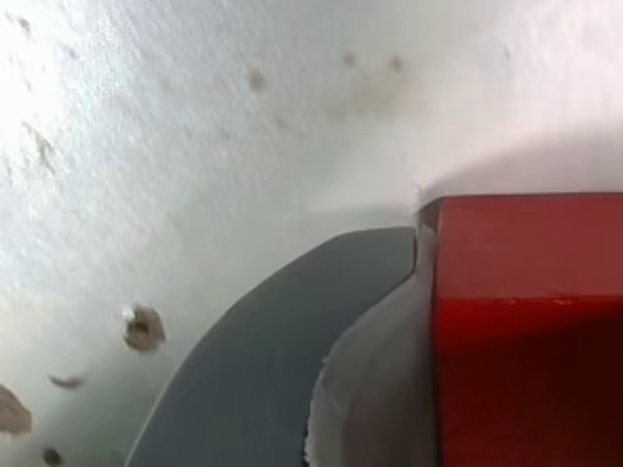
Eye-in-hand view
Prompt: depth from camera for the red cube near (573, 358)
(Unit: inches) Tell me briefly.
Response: Seen from the camera, the red cube near (573, 358) lies at a depth of 4.1 inches.

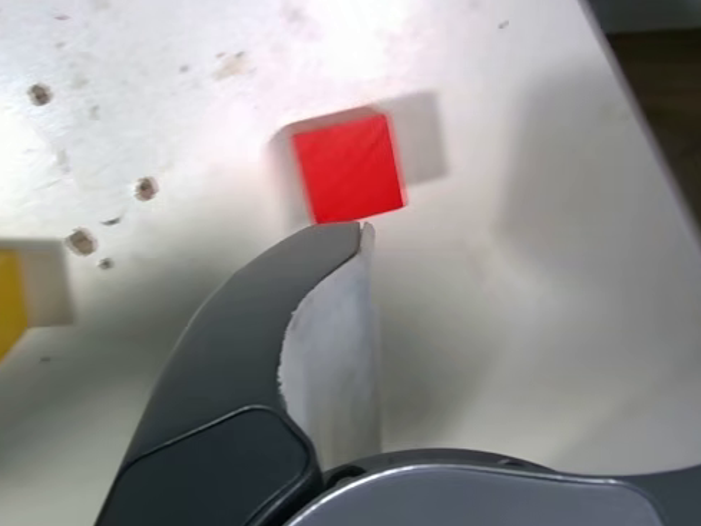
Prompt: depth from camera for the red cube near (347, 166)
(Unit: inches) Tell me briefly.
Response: Seen from the camera, the red cube near (347, 166) lies at a depth of 9.1 inches.

